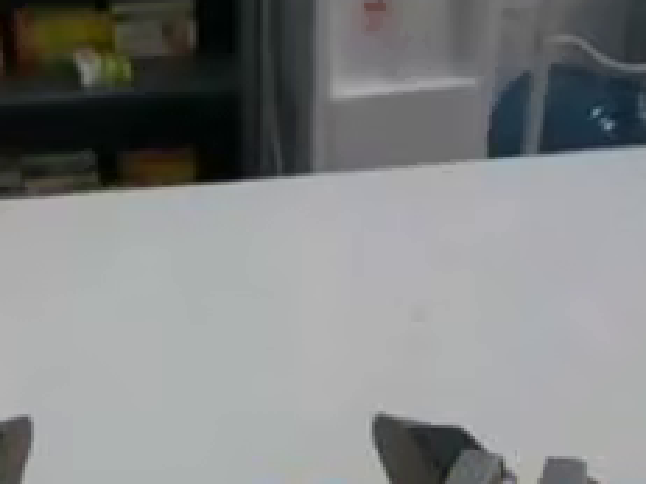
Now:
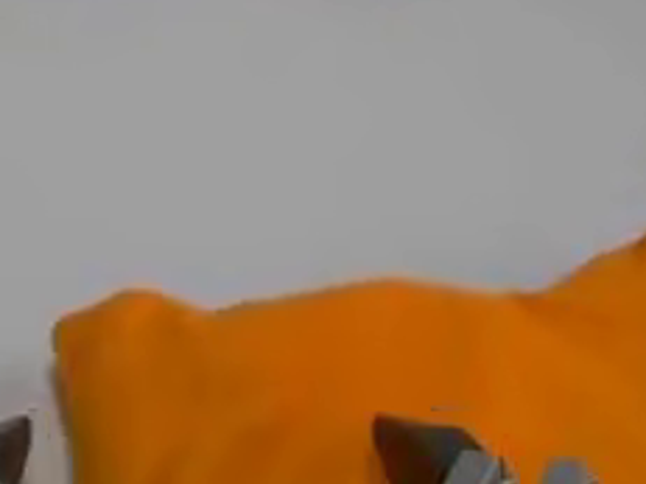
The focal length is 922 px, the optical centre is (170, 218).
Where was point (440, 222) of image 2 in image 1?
out of view
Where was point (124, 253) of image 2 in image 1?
out of view
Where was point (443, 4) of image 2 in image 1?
out of view
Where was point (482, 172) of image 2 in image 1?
out of view
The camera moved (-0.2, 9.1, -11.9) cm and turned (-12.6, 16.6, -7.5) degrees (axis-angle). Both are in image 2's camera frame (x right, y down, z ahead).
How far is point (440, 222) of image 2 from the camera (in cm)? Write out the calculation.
Same point in image 1: out of view, so can't triangulate
Depth by eye ~ 36.4 cm
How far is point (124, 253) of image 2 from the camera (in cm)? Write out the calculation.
Same point in image 1: out of view, so can't triangulate
Depth by eye ~ 31.2 cm
